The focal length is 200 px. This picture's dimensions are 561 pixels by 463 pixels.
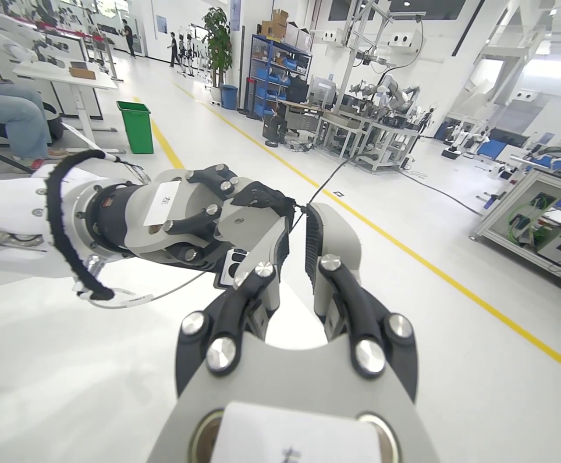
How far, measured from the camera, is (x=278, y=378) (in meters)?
0.052

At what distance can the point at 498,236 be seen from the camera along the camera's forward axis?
226.5 cm

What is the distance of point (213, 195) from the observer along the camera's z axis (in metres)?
0.153

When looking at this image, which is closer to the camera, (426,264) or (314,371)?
(314,371)

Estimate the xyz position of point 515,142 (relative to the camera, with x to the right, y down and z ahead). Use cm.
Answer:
(491.0, -167.0, 438.3)

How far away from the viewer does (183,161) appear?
92.99 inches

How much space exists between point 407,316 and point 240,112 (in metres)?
5.507

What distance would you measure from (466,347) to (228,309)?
1.796m

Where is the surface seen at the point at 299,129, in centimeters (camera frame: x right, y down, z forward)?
(4.7, -186.8, 416.0)

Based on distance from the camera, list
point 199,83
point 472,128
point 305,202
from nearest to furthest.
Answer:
point 305,202 < point 472,128 < point 199,83

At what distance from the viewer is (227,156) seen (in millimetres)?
2809

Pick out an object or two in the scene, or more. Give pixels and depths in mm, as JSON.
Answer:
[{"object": "blue shelving rack", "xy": [281, 65], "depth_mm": 4298}, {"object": "potted plant", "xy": [218, 31], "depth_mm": 4411}, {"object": "green bin", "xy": [135, 126], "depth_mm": 2089}, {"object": "blue bin", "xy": [228, 96], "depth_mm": 4889}]

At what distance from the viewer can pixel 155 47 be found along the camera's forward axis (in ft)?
18.141

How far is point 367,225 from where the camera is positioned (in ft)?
7.156

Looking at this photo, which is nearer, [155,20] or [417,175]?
[417,175]

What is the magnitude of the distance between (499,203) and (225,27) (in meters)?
6.069

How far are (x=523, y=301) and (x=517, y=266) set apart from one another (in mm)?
680

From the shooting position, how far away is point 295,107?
13.040 feet
